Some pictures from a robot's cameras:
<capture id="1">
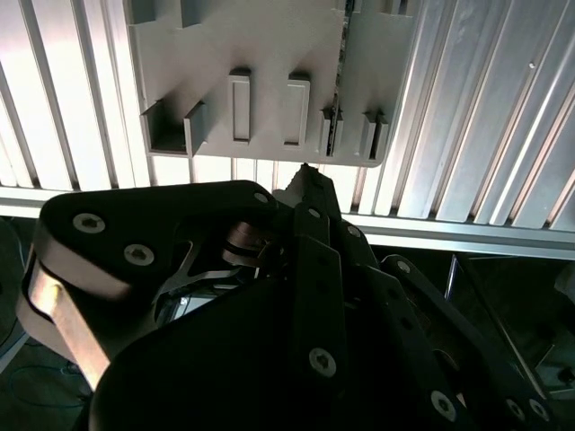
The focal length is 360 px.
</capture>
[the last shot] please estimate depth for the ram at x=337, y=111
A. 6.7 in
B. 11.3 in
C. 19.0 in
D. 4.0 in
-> B.
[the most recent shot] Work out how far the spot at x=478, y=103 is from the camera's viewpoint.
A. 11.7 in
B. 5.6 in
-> A.
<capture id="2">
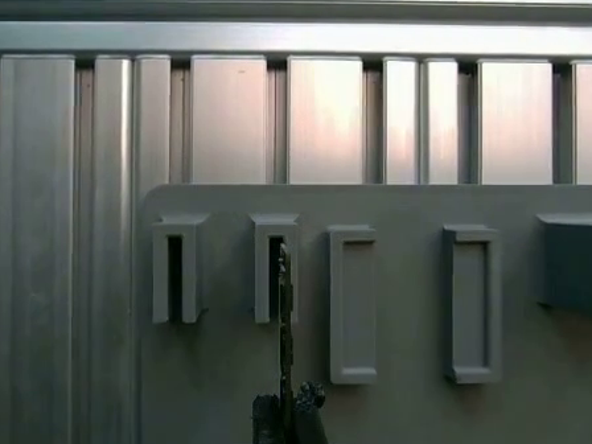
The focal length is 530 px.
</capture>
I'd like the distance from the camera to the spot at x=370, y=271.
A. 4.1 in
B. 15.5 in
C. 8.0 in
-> C.
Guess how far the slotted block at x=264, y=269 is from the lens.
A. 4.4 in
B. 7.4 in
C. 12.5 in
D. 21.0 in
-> B.
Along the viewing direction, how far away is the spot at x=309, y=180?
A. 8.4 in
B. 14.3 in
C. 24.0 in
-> A.
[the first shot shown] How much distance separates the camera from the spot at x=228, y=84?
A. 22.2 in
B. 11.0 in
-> B.
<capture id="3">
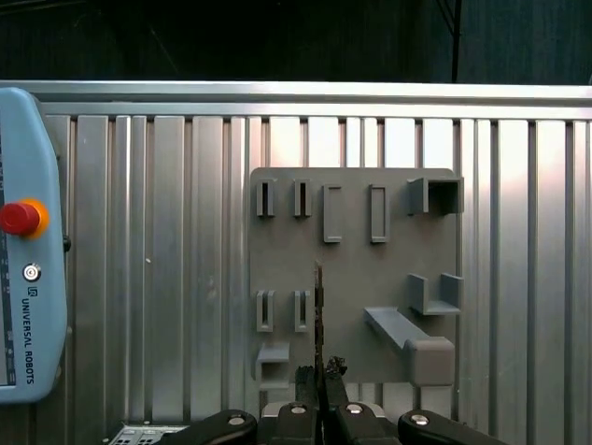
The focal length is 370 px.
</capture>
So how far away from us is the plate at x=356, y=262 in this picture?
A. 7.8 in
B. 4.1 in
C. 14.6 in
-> C.
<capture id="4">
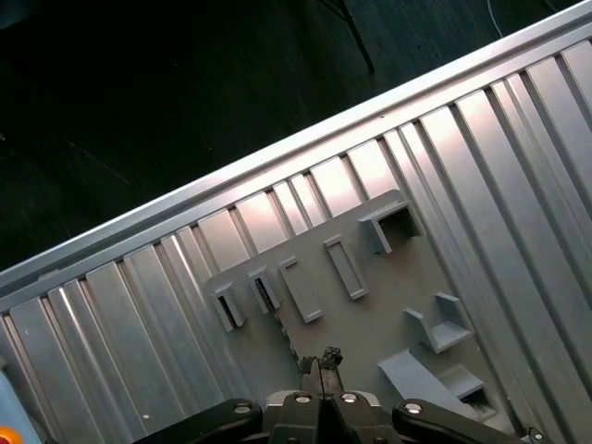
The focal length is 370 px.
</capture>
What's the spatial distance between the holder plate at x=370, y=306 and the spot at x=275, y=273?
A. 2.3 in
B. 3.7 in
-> B.
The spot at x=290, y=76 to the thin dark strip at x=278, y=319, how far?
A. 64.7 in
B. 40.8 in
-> B.
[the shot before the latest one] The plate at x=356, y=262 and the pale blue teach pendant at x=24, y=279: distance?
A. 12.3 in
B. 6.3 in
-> A.
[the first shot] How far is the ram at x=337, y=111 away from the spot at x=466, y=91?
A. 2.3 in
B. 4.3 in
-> B.
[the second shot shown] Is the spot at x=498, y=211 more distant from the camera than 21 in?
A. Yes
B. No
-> B.
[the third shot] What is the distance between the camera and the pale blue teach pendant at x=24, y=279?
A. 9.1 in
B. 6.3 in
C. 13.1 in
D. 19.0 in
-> C.
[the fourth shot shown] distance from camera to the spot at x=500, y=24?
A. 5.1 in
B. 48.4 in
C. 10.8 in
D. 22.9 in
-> B.
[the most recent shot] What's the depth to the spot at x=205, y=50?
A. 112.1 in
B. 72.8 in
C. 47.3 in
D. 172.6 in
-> C.
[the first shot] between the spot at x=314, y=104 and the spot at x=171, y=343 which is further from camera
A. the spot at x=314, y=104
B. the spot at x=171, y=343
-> A.
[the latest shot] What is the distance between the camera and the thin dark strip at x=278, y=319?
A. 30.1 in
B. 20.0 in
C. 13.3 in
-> C.
